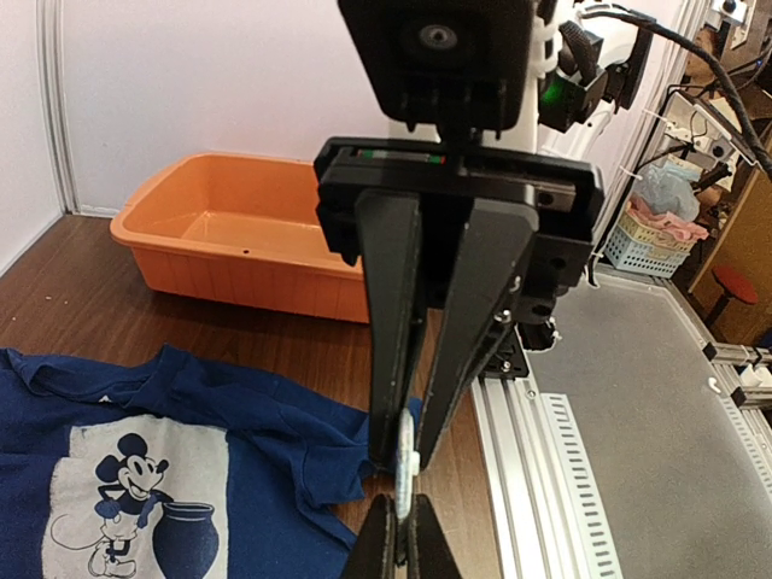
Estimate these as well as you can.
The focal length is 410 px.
- What's the horizontal offset of the T-shirt at [181, 467] from the tool tip in this view?
- 196 mm left
- Find the distance between the T-shirt at [181, 467] and the camera.
- 309 mm
